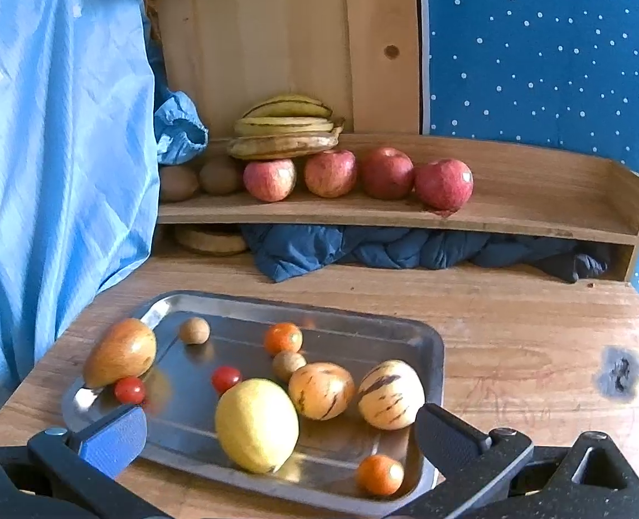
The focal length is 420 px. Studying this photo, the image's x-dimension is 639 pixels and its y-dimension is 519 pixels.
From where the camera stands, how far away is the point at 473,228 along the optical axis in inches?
18.22

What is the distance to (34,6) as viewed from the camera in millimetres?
311

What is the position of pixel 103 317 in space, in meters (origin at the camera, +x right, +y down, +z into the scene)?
(-0.246, 0.062, 0.427)

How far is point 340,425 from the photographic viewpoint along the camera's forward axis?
299 millimetres

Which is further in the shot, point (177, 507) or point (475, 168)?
point (475, 168)

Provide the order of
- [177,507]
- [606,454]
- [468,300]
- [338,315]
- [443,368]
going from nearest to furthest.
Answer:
[606,454] < [177,507] < [443,368] < [338,315] < [468,300]

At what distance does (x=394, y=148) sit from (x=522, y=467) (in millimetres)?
503

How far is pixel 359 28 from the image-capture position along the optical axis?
47.8cm

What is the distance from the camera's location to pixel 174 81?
543 mm

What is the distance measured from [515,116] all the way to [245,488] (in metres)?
0.533

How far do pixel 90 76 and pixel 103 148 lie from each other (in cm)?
9.6

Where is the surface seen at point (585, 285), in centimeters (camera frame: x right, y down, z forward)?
(34.0, 2.3, 45.2)

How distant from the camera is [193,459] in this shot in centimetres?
26.0

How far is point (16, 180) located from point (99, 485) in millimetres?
427

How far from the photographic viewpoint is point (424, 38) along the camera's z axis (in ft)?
1.540

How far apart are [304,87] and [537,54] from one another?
317mm

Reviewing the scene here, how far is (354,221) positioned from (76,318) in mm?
346

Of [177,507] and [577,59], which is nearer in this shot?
[177,507]

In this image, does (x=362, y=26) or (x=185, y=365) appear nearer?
(x=185, y=365)

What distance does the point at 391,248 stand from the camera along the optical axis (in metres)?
0.498

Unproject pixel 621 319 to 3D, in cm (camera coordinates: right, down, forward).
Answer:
(35.6, 5.7, 39.0)

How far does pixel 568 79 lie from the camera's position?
0.451 meters

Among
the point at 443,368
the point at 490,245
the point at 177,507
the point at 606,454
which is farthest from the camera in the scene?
the point at 490,245
